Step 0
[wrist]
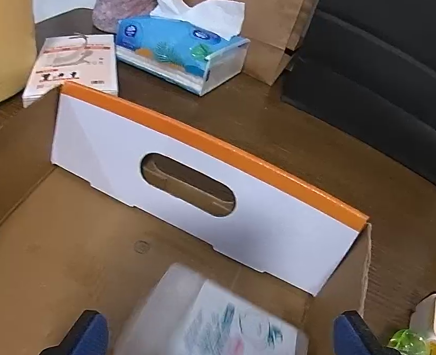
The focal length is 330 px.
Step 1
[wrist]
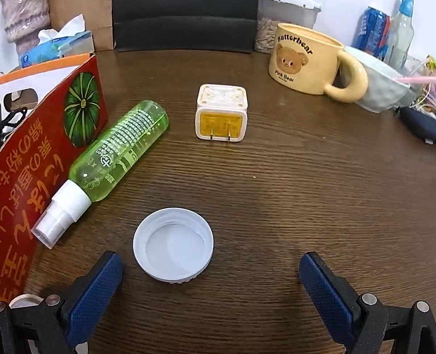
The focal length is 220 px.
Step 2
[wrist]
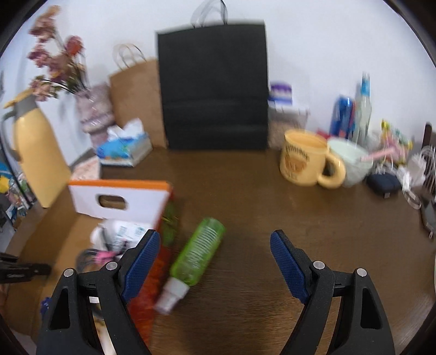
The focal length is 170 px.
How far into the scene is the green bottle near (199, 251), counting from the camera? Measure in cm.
Approximately 17.4 centimetres.
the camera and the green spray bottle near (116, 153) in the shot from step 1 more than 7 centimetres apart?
yes
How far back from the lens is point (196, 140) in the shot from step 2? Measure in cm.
About 40.6 centimetres.
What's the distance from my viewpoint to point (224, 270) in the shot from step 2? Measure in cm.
Its depth is about 18.0 centimetres.
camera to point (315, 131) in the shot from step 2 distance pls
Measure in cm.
Point (315, 131) in the shot from step 2 sits about 45.5 centimetres away.
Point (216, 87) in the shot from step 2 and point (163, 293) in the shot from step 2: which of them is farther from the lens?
Point (216, 87) in the shot from step 2, it's more distant.
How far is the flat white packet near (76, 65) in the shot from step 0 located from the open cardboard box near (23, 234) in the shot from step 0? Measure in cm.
That's roughly 20.9 centimetres.
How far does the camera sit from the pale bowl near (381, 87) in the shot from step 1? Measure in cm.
21.7 centimetres.
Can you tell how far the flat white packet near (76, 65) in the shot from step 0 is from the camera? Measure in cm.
Looks like 32.6 centimetres.
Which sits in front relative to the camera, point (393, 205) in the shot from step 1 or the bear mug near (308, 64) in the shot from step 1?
Point (393, 205) in the shot from step 1 is nearer.
